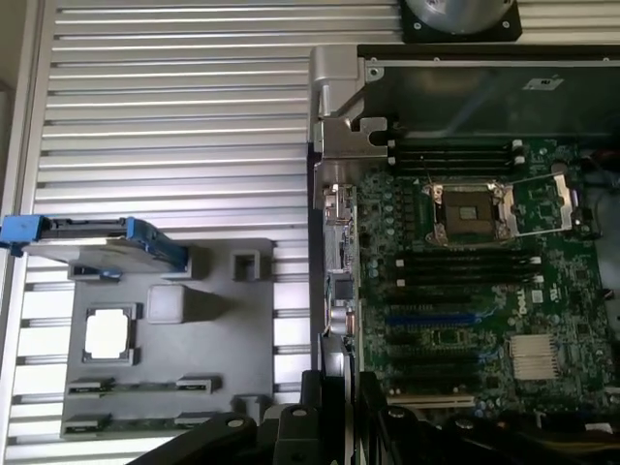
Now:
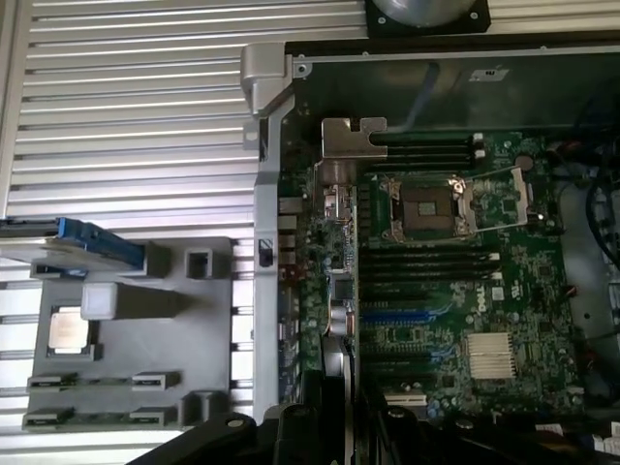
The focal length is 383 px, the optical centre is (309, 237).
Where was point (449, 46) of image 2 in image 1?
[512, 54]
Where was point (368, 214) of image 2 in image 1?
[412, 218]
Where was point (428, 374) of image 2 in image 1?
[473, 375]
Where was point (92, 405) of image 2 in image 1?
[131, 411]
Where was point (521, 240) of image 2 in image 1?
[558, 245]
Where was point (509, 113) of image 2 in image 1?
[548, 121]
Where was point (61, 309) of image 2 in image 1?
[97, 312]
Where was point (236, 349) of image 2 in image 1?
[278, 352]
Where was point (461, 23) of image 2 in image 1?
[494, 32]
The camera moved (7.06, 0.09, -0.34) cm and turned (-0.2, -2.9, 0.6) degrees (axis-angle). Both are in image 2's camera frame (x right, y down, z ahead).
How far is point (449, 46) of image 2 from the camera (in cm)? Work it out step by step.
Match in image 1: (512, 54)
Lens distortion: small
Corrected for the turn = (512, 54) rotated by (0.2, 2.9, -0.6) degrees = (536, 45)
Parallax in x = 536 - 449 = 87 px
Pixels from centre = 536 - 309 = 227 px
Depth = (focal length * move right - pixels from centre * move ahead) / parallax = (383 * 7.06 - 227 * (-0.34)) / 87 = (2703.98 - (-77.18)) / 87 = 2781.16 / 87 = 32.0 cm
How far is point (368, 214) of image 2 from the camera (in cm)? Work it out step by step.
Match in image 1: (412, 218)
Lens distortion: small
Corrected for the turn = (412, 218) rotated by (0.2, 2.9, -0.6) degrees = (433, 215)
Parallax in x = 433 - 368 = 65 px
Pixels from centre = 433 - 309 = 124 px
Depth = (focal length * move right - pixels from centre * move ahead) / parallax = (383 * 7.06 - 124 * (-0.34)) / 65 = (2703.98 - (-42.16)) / 65 = 2746.14 / 65 = 42.2 cm
